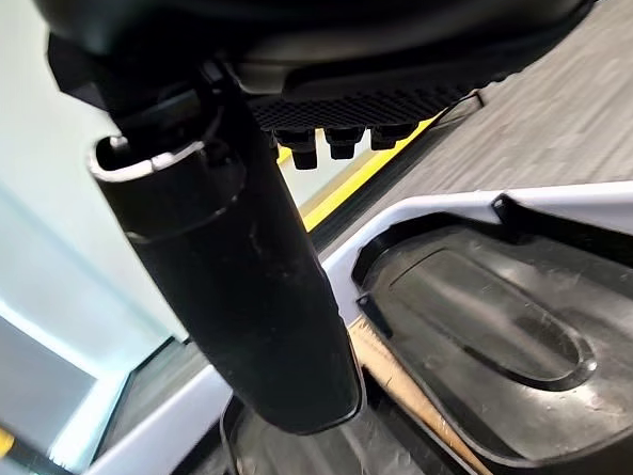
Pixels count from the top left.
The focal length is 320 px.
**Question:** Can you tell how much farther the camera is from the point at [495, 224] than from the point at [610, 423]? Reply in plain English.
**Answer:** With the point at [610, 423] set to zero depth, the point at [495, 224] sits at 13.5 cm.

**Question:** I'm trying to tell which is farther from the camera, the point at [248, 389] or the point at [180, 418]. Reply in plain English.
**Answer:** As for the point at [248, 389] and the point at [180, 418], the farther away is the point at [180, 418].

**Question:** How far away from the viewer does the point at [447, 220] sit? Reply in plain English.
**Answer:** The scene depth at the point at [447, 220] is 30.6 cm.

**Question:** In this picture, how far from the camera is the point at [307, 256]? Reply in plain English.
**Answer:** The distance between the camera and the point at [307, 256] comes out to 6.5 cm.

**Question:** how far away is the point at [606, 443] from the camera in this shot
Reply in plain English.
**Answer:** The distance between the camera and the point at [606, 443] comes out to 11.1 cm.

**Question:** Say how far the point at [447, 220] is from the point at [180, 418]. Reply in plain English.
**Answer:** As the crow flies, the point at [447, 220] to the point at [180, 418] is 33.6 cm.

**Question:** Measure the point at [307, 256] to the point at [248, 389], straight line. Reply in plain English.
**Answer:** Between the point at [307, 256] and the point at [248, 389], the distance is 3.1 cm.

